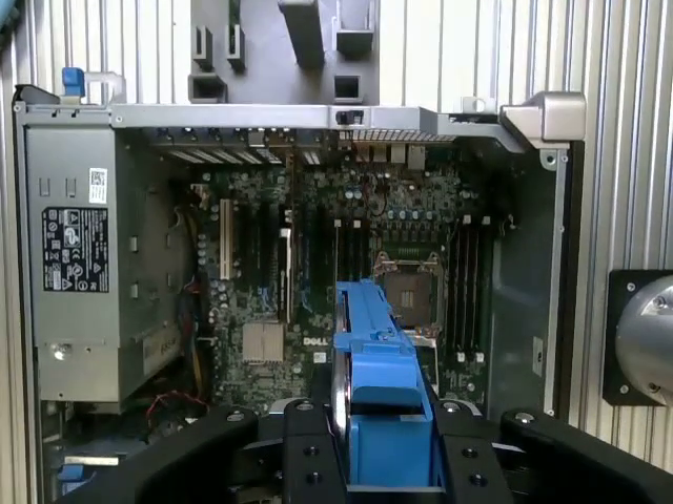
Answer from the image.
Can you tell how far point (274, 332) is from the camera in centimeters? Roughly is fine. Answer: Approx. 45 centimetres
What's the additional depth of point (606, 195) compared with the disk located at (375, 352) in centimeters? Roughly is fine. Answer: Approx. 34 centimetres
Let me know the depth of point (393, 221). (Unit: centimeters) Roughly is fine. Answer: Approx. 44 centimetres
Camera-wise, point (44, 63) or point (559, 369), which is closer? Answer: Point (559, 369)
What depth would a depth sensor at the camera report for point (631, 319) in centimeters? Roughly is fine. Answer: Approx. 45 centimetres
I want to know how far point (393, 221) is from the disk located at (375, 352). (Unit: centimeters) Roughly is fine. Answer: Approx. 33 centimetres
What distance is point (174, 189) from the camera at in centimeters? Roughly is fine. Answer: Approx. 40 centimetres
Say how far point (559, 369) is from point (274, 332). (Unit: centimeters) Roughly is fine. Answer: Approx. 27 centimetres
